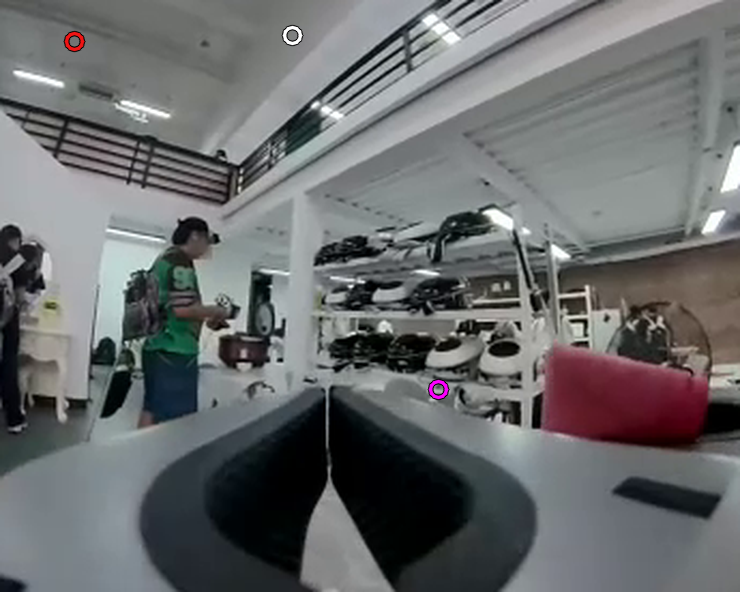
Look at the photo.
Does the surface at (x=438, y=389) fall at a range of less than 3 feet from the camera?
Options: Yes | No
No
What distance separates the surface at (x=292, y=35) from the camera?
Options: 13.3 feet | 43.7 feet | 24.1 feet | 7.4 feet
13.3 feet
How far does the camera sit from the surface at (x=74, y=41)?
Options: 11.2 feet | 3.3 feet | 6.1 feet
11.2 feet
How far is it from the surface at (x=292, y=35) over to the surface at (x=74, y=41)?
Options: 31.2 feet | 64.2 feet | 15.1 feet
15.1 feet
